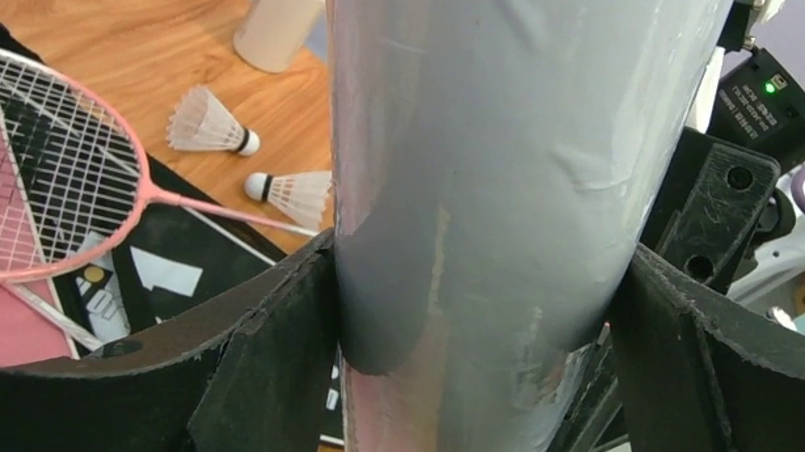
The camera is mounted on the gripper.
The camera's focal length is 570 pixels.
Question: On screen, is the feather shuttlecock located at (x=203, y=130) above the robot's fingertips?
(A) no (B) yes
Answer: B

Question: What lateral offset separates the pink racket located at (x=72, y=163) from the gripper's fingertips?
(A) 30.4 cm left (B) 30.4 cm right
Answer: A

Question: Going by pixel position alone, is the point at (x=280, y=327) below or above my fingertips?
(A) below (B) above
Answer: A

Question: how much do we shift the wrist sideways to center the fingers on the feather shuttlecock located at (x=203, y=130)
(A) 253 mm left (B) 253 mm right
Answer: A

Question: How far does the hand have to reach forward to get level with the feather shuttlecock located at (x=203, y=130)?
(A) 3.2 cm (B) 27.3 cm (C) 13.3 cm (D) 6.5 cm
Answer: B

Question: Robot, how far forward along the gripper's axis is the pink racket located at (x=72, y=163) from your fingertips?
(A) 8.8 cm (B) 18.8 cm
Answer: B

